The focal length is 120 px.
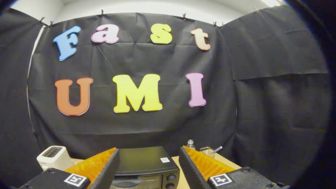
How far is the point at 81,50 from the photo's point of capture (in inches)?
30.24

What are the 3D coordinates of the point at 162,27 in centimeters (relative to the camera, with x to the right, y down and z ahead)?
(-3.0, -73.7, 104.4)

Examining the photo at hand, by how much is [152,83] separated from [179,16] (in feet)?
3.276

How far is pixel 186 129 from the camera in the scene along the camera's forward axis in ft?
3.023

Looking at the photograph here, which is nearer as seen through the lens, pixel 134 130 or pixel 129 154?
pixel 129 154

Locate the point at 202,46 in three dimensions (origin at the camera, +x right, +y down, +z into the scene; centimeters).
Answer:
(35.2, -55.0, 112.8)

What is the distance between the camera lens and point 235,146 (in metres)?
1.010

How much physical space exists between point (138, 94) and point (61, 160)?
0.695 m

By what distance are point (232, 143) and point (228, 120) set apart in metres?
0.277

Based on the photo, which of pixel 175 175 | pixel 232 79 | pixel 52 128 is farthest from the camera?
pixel 232 79

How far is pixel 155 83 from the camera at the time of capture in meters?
0.922

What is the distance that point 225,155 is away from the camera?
0.992 meters

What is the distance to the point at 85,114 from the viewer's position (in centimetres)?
70.5

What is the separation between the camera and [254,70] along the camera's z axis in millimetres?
904

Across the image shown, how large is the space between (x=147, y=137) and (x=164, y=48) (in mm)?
825

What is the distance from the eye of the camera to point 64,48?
2.329 ft

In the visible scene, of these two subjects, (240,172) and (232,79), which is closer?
(240,172)
